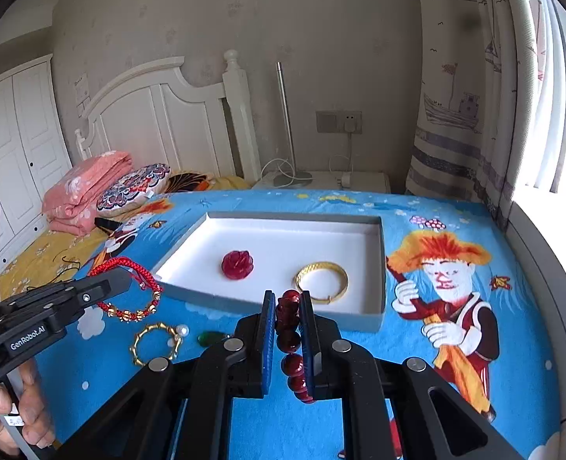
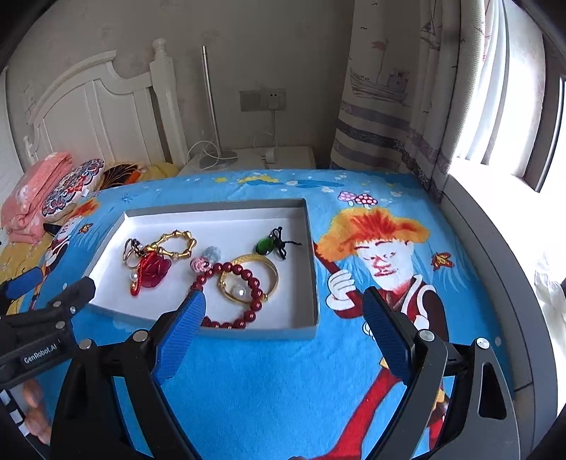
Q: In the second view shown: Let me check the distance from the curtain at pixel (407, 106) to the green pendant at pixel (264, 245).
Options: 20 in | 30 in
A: 20 in
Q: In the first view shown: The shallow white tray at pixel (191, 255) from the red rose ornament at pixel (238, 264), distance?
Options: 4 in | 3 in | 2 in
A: 4 in
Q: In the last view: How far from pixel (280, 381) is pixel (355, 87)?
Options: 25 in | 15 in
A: 25 in
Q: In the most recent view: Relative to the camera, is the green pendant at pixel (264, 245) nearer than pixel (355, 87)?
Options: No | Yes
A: Yes
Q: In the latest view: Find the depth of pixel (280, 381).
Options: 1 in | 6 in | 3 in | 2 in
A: 6 in
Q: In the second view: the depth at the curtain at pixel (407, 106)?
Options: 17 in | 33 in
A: 17 in
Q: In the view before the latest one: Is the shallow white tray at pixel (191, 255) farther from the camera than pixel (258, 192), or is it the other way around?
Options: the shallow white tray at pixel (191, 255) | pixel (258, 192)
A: pixel (258, 192)
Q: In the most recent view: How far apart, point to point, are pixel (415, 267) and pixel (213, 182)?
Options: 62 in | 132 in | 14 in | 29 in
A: 14 in
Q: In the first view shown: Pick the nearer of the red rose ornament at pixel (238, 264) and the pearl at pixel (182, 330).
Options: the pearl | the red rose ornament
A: the pearl
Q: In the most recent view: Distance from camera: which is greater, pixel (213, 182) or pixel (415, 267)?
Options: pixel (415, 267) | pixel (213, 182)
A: pixel (213, 182)
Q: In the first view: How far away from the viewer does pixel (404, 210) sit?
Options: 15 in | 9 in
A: 15 in
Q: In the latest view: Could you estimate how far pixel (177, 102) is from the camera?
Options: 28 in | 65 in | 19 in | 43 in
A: 28 in
